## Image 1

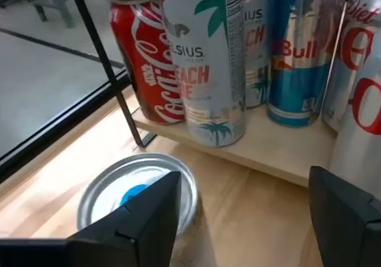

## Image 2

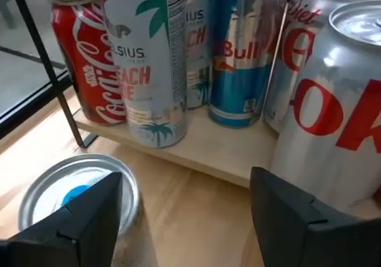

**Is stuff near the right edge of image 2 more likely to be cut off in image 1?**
yes

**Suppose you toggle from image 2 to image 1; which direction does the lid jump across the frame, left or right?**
right

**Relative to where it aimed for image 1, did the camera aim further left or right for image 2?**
right

